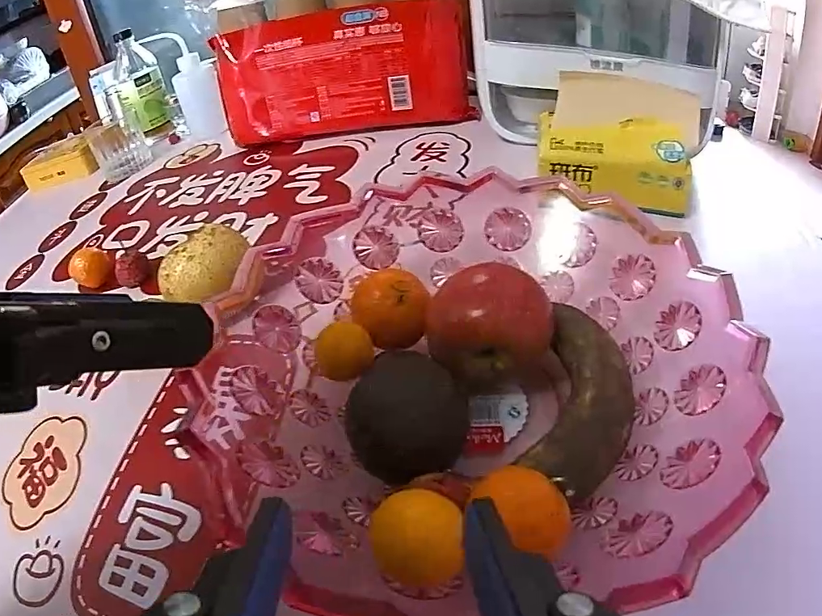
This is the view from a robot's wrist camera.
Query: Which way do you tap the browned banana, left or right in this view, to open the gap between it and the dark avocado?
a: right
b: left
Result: a: right
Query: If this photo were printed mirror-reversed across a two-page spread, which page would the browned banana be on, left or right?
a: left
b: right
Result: a: left
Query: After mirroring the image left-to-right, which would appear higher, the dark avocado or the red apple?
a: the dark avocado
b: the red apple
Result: b: the red apple
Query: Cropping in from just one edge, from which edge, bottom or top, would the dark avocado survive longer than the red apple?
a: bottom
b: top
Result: b: top
